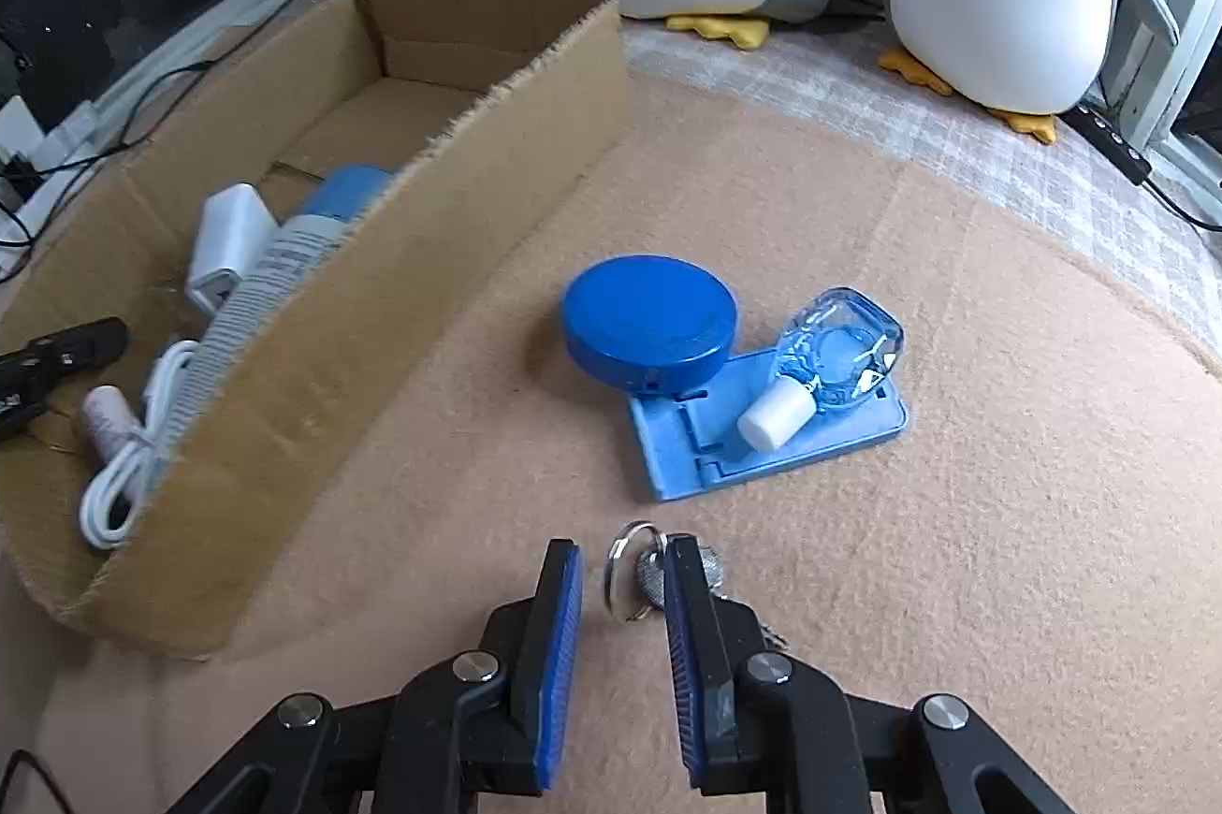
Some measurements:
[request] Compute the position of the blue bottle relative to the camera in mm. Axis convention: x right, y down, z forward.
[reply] (58, -16, 147)
